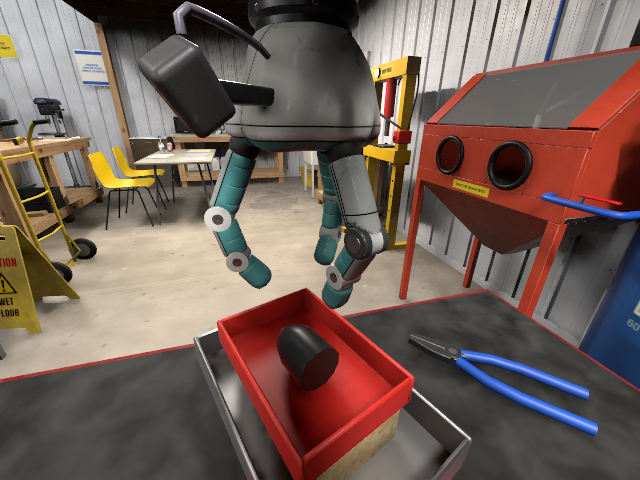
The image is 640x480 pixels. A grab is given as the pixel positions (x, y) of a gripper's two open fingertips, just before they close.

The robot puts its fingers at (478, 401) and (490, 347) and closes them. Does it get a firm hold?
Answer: Yes

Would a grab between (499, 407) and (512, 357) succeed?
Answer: Yes

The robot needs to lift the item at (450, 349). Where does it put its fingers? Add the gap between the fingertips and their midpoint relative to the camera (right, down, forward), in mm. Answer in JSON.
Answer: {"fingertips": [[484, 395], [489, 353]], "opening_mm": 68, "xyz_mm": [186, 148, 314]}

